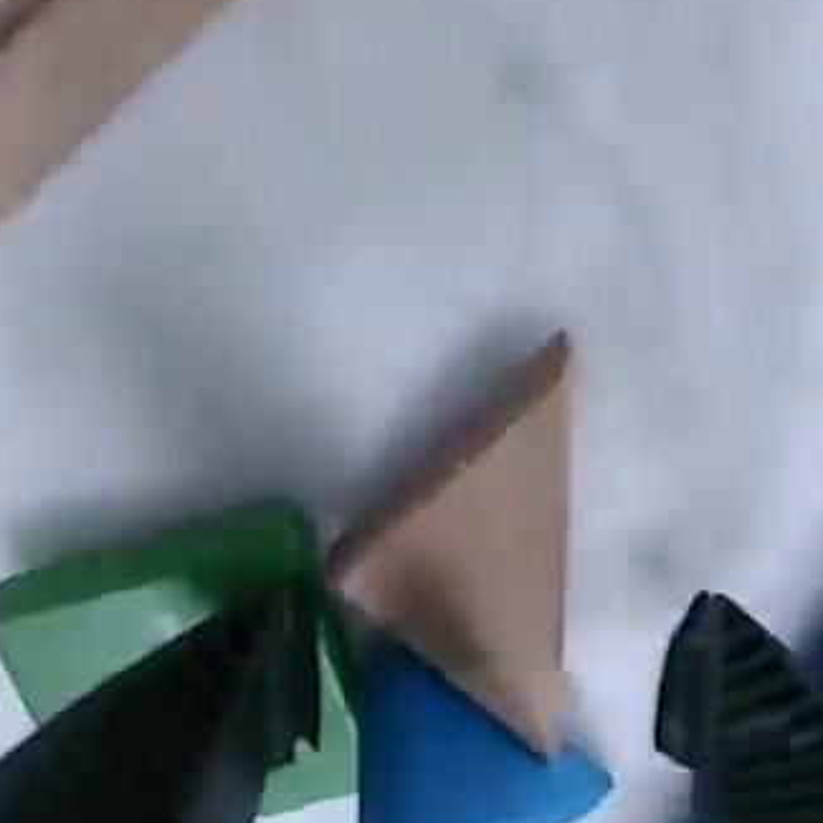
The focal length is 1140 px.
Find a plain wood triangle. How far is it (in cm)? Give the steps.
Position in the image: (497, 543)
Endpoints: (335, 542), (566, 544)
Size in the image = sqrt((566 - 335)^2 + (544 - 542)^2) = 231 px
Real size: about 2.4 cm
Distance from the camera = focal length * real size / size in the image = 1140 * 2.4 / 231 = 11.8 cm
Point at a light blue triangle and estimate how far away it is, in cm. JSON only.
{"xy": [446, 778], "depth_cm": 11.8}
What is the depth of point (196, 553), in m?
0.119
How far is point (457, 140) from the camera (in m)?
0.105
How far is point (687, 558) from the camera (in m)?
0.123
